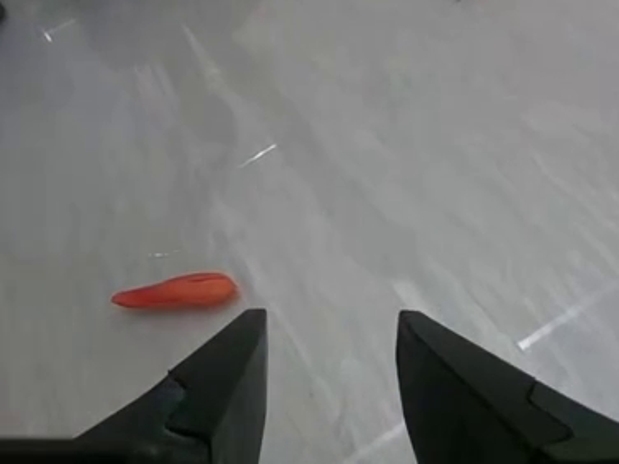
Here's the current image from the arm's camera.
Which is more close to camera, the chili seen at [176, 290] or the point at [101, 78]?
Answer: The chili seen at [176, 290]
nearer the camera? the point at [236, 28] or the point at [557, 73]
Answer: The point at [557, 73]
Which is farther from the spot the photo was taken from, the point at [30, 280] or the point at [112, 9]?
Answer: The point at [112, 9]
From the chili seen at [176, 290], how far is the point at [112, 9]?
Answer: 255 millimetres
